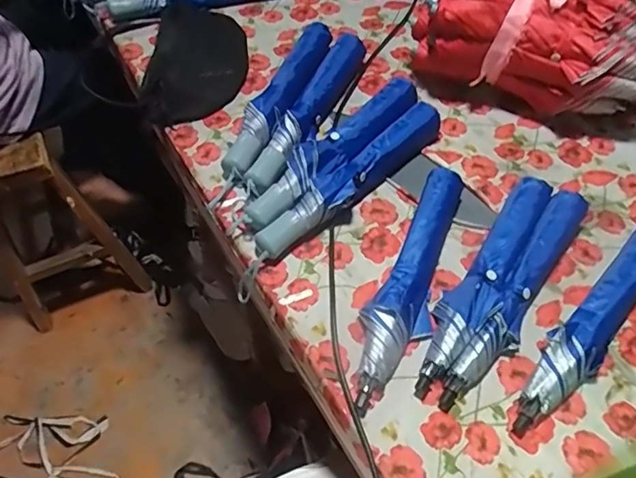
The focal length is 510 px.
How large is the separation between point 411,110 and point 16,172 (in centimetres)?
74.7

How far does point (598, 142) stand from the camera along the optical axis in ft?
2.548

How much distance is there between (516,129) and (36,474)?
47.46 inches

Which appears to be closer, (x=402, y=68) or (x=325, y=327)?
(x=325, y=327)

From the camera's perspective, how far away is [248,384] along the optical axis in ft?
4.222

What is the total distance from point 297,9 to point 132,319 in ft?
2.975

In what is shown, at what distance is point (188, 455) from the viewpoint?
1194mm

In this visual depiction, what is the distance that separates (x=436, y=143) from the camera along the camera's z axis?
0.768 metres

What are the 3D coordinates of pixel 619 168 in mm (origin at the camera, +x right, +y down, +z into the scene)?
(444, -104, 752)

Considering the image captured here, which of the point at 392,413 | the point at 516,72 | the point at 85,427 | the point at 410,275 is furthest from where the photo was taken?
the point at 85,427

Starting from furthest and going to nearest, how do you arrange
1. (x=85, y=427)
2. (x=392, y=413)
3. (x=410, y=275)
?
(x=85, y=427) → (x=410, y=275) → (x=392, y=413)

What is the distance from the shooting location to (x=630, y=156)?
0.763 meters

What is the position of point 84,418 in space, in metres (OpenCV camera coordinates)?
(-0.547, 0.422, 1.200)

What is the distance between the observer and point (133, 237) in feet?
4.917

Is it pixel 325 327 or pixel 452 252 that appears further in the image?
pixel 452 252

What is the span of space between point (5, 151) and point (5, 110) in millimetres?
85

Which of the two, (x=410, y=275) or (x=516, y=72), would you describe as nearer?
(x=410, y=275)

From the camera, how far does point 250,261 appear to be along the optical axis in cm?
63.7

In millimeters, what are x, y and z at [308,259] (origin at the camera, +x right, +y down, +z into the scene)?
(-13, 25, 646)

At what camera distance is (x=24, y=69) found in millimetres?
1016

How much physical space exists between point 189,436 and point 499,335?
910mm

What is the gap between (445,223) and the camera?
0.655m

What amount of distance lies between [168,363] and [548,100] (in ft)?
3.457
